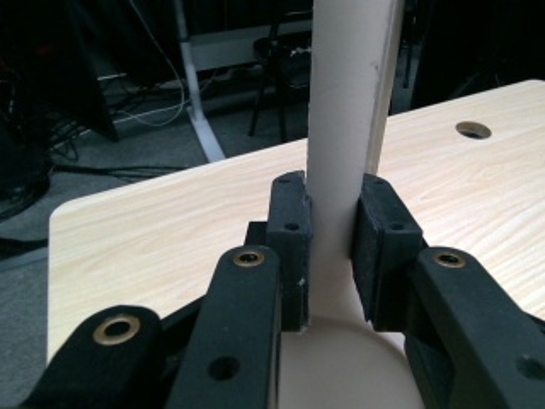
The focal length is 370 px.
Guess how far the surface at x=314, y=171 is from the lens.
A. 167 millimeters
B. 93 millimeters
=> B
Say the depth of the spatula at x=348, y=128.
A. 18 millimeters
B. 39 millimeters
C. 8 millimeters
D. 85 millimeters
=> D
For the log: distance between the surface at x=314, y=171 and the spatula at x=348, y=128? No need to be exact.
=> 14 millimeters.
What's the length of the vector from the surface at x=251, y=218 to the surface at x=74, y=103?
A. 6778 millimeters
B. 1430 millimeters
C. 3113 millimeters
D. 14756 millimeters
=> B
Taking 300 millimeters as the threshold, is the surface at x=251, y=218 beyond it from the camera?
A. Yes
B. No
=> A
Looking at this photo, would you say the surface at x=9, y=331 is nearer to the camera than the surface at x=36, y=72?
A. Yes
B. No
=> A
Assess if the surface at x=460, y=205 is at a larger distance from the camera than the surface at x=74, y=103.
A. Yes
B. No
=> B
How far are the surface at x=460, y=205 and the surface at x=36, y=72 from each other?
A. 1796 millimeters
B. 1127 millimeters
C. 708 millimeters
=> A
